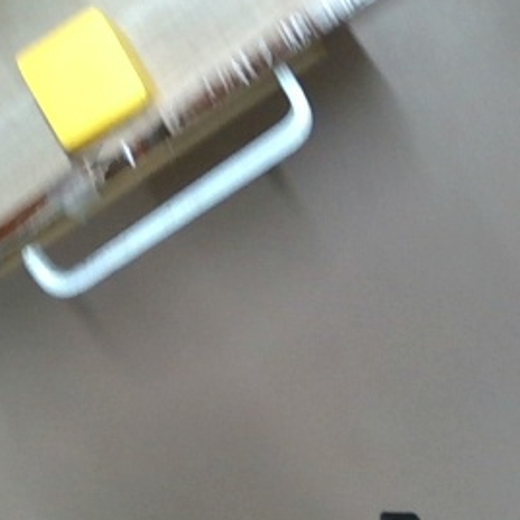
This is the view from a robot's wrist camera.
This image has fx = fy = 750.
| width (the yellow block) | 5.4 centimeters. |
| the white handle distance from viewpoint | 36.2 centimeters. |
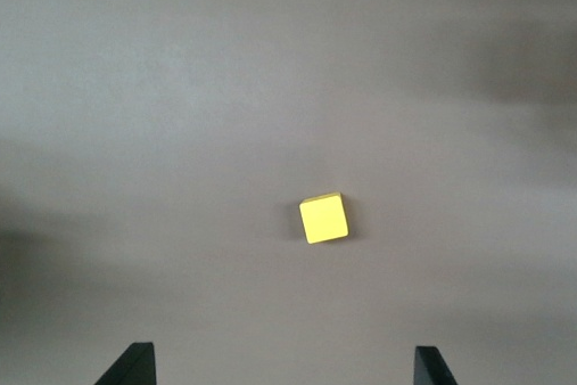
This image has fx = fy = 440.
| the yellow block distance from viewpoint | 52.4 centimeters. |
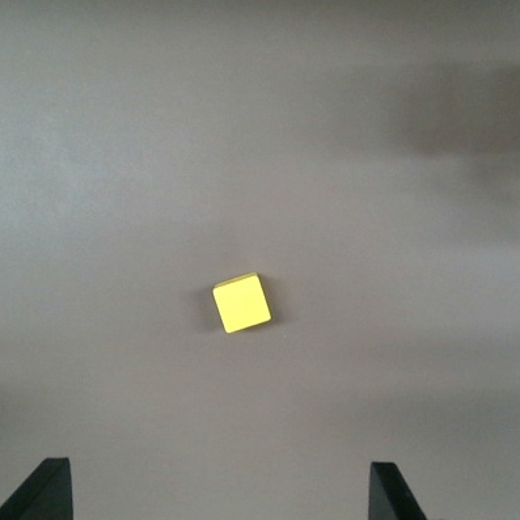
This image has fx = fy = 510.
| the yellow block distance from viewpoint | 52.7 centimeters. |
